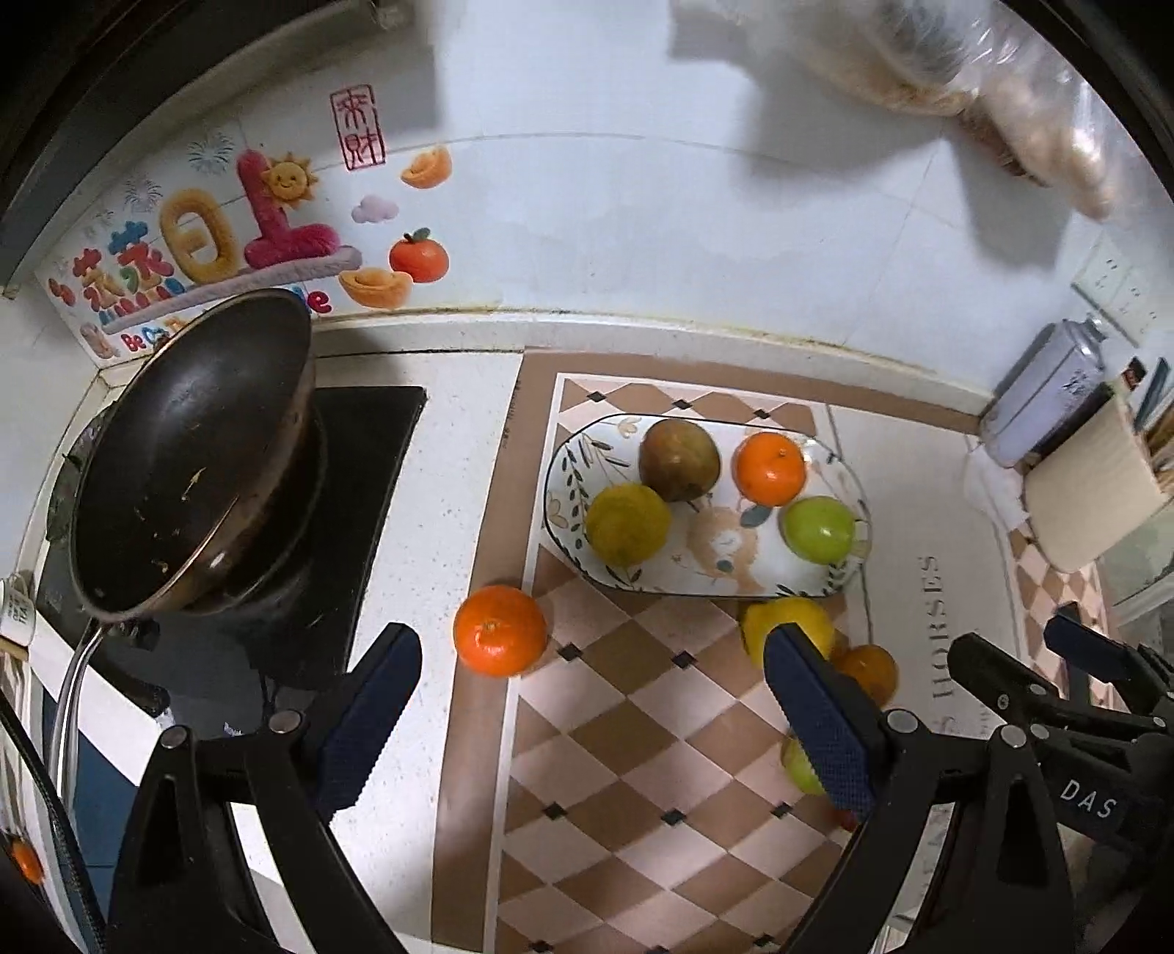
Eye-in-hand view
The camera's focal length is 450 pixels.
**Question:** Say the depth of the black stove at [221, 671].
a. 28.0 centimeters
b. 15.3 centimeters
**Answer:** a.

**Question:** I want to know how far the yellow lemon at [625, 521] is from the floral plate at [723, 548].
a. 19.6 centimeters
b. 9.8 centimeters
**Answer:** b.

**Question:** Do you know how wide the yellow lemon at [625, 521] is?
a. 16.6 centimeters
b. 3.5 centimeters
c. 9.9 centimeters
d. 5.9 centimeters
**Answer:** d.

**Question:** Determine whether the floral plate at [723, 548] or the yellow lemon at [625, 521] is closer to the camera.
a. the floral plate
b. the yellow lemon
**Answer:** b.

